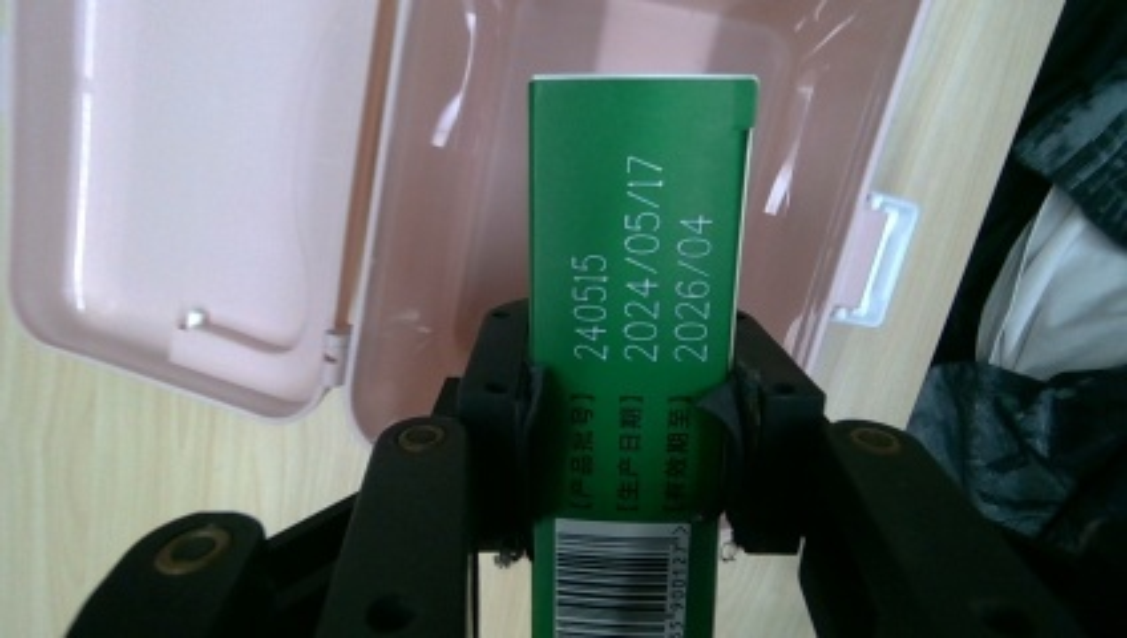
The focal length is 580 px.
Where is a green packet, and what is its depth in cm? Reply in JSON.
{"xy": [639, 139], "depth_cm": 7.6}
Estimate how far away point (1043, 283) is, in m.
0.351
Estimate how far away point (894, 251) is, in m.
0.196
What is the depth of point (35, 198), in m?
0.239
